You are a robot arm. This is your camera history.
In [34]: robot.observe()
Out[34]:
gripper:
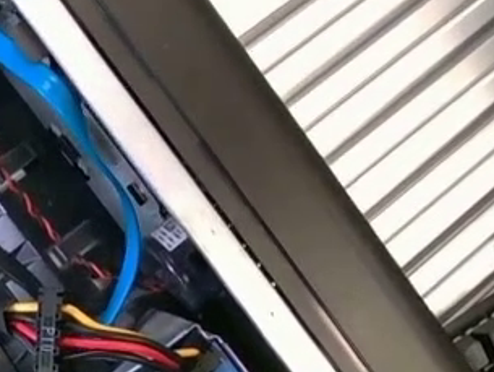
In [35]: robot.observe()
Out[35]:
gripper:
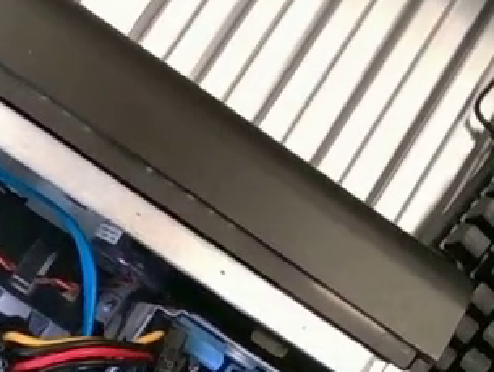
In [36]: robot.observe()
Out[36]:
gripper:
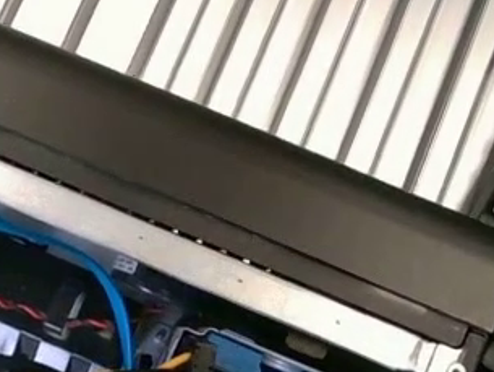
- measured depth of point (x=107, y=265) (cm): 20.5
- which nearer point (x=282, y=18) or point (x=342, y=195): point (x=342, y=195)
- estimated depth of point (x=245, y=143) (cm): 17.8
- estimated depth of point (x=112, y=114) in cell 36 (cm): 17.2
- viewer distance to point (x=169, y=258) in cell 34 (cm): 20.4
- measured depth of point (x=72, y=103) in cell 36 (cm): 17.1
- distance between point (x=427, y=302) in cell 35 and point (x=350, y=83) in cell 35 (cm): 22.5
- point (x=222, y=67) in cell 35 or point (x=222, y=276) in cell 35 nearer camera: point (x=222, y=276) in cell 35
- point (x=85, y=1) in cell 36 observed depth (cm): 36.8
